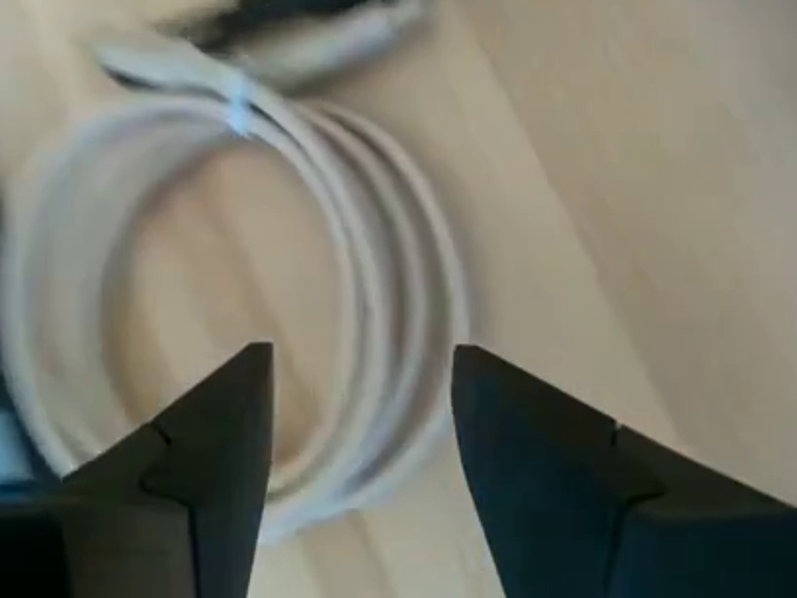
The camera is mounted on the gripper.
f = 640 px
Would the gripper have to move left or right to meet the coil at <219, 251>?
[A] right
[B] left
[B] left
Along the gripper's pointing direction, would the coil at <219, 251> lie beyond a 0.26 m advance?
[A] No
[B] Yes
[A] No
